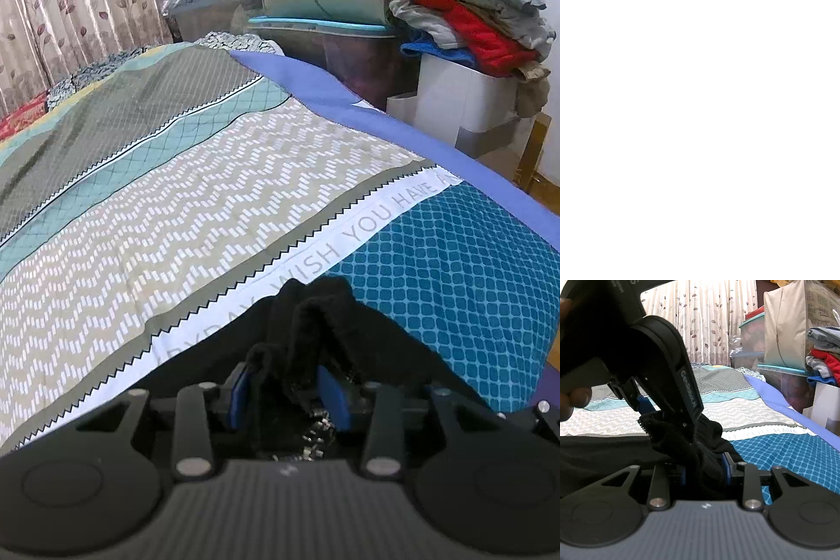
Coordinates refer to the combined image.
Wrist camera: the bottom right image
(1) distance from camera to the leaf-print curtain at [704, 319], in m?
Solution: 1.263 m.
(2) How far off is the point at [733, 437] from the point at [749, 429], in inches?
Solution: 2.0 in.
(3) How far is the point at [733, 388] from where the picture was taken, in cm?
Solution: 66.5 cm.
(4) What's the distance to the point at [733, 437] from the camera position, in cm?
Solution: 29.7 cm.
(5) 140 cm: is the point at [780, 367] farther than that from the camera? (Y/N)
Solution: N.
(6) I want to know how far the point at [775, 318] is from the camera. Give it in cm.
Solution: 58.4 cm.
